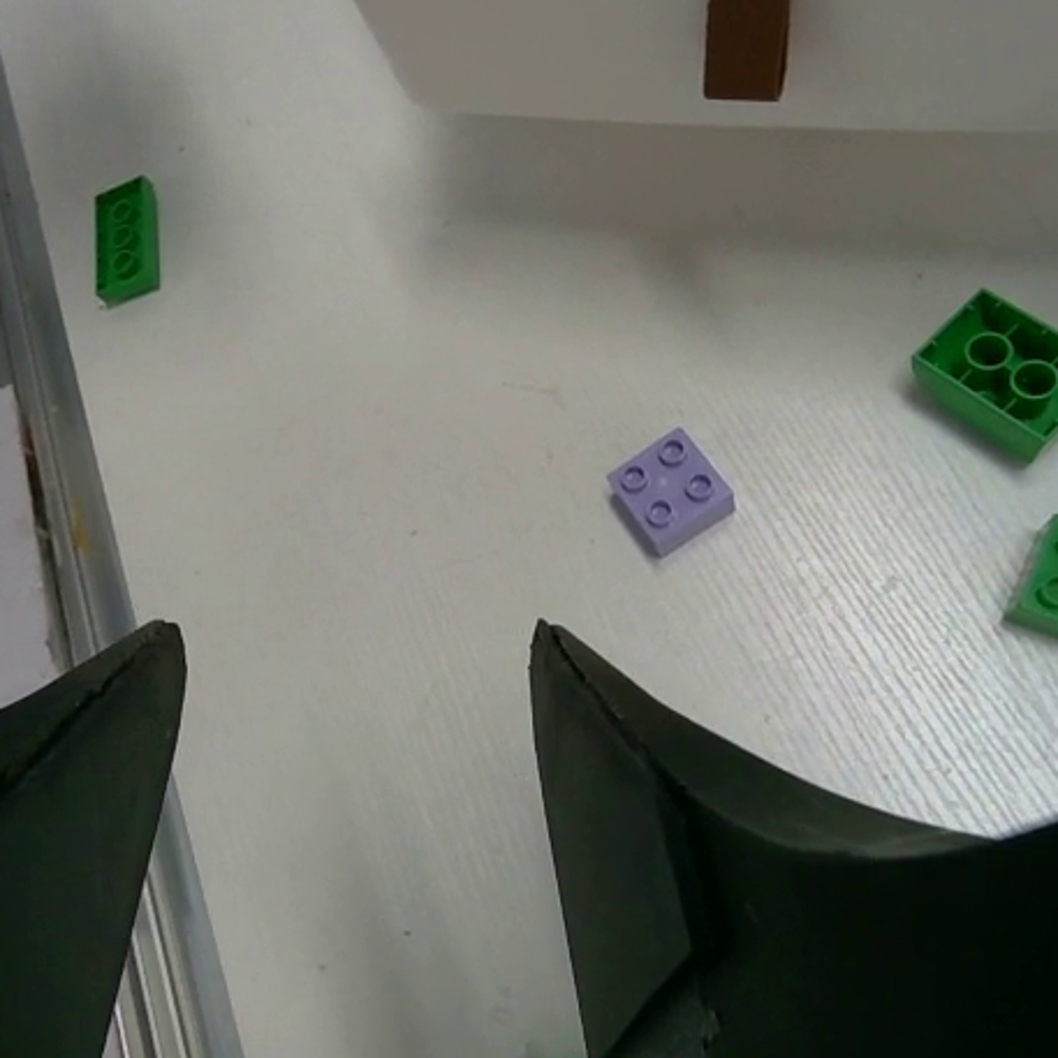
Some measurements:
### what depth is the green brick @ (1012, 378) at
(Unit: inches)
11.1

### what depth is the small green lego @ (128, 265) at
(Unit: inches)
18.0

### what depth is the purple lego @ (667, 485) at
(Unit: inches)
12.4

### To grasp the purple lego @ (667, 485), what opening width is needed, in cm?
3.2

